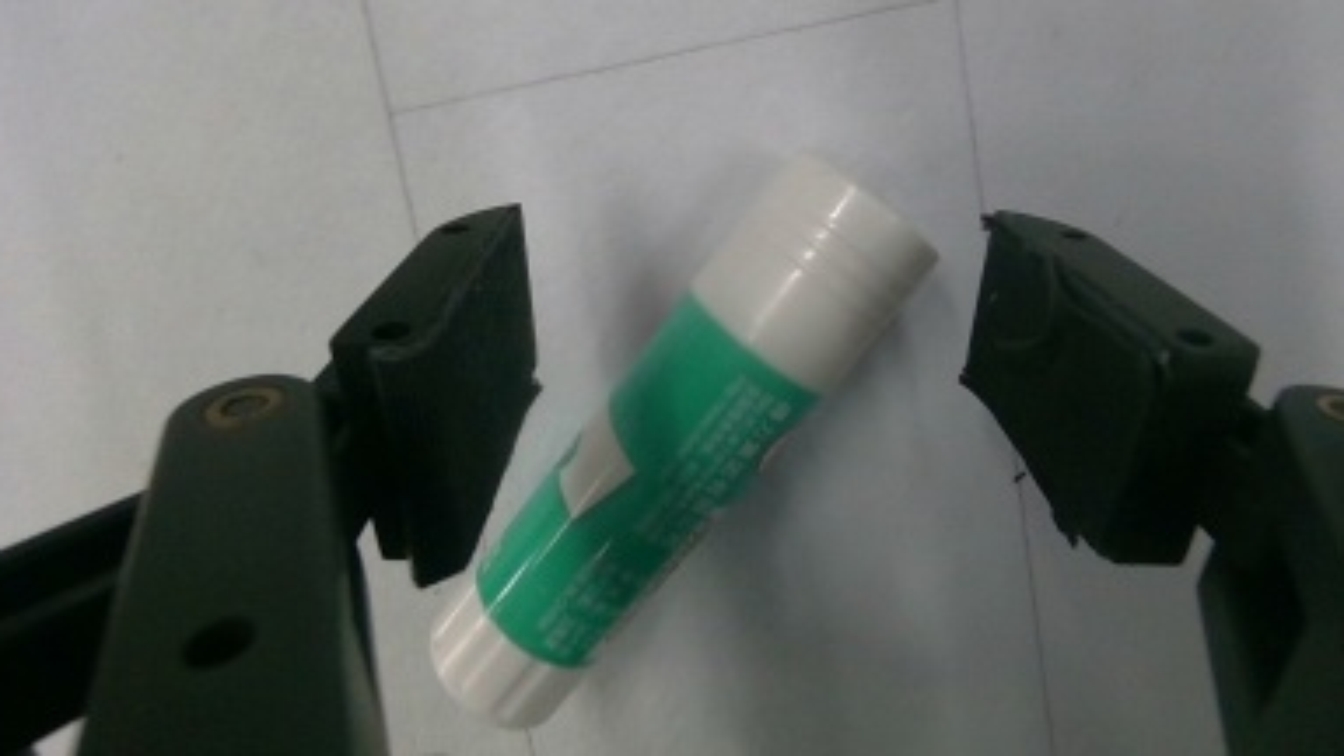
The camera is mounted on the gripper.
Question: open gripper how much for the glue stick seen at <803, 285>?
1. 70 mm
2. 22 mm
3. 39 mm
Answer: 2

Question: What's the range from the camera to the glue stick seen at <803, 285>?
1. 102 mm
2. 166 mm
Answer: 1

